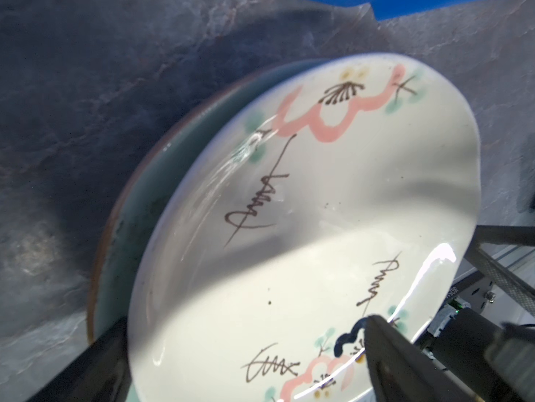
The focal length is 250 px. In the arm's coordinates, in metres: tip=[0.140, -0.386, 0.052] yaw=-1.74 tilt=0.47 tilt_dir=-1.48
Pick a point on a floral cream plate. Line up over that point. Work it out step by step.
Floral cream plate: at (327, 204)
Going straight down, the gripper lands at: (222, 296)
Gap right in the picture ≈ 0.057 m
Gap up in the picture ≈ 0.032 m
Picture right, in the arm's axes = (cos(yaw), sin(yaw)) = (cos(-1.74), sin(-1.74)) = (-0.168, -0.986)
Picture up, in the arm's axes = (-sin(yaw), cos(yaw)) = (0.986, -0.168)
Move = gap right × picture right + gap up × picture up = 0.057 × (-0.168, -0.986) + 0.032 × (0.986, -0.168) = (0.022, -0.062) m
New position = tip + move = (0.140, -0.386) + (0.022, -0.062) = (0.162, -0.448) m
Length of the move = √(0.022² + (-0.062)²) = 0.066 m
Already lined up (within 0.02 m)? 0.066 ≥ 0.02, so no
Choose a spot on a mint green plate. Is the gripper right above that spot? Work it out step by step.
Mint green plate: at (119, 242)
Going straight down, the gripper lands at: (222, 296)
Gap right in the picture ≈ -0.037 m
Gap up in the picture ≈ 0.038 m
Picture right, in the arm's axes = (cos(yaw), sin(yaw)) = (cos(-1.74), sin(-1.74)) = (-0.168, -0.986)
Picture up, in the arm's axes = (-sin(yaw), cos(yaw)) = (0.986, -0.168)
Move = gap right × picture right + gap up × picture up = -0.037 × (-0.168, -0.986) + 0.038 × (0.986, -0.168) = (0.044, 0.030) m
New position = tip + move = (0.140, -0.386) + (0.044, 0.030) = (0.184, -0.356) m
Length of the move = √(0.044² + 0.030²) = 0.053 m
Lined up (within 0.02 m)? 0.053 ≥ 0.02, so no
